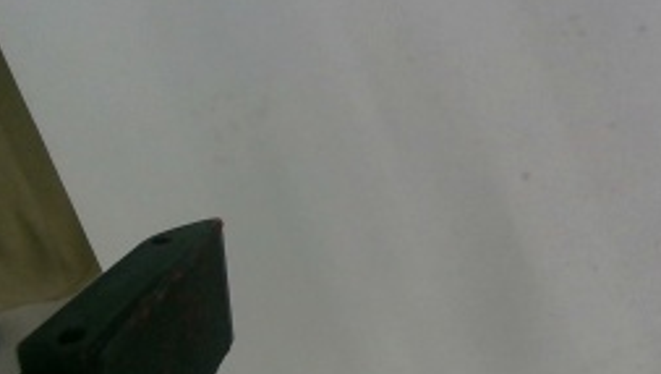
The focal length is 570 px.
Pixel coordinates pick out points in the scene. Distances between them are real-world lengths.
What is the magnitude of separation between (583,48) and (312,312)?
13.8 cm

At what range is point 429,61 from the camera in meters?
0.202

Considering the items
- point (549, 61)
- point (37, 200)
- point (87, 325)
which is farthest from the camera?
point (37, 200)

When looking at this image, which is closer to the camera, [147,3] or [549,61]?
[549,61]

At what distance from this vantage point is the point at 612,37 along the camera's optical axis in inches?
7.37

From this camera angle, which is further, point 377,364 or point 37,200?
point 37,200

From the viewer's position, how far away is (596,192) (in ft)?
0.627

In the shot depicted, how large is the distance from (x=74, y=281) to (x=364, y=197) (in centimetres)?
24.8

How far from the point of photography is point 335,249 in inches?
8.40

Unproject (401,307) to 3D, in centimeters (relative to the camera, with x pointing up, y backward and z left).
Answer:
(-4.5, -20.9, -2.7)

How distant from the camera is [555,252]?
196mm

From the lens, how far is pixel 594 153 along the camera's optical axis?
0.191 m

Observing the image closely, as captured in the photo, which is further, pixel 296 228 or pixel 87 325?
pixel 296 228

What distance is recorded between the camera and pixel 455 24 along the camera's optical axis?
0.199 metres

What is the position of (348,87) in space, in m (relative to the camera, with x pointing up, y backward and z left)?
(0.036, -0.208, -0.007)

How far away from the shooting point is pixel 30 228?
34.7 centimetres

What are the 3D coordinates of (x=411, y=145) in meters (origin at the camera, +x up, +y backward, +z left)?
(0.015, -0.205, -0.030)

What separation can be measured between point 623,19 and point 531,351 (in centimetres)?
12.3

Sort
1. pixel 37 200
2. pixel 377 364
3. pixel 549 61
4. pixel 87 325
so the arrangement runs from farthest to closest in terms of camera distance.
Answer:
pixel 37 200
pixel 377 364
pixel 549 61
pixel 87 325

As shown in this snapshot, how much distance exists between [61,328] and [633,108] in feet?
0.610

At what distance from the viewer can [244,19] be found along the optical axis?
0.215 m

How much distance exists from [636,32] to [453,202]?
3.41 inches

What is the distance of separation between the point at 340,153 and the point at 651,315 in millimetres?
128
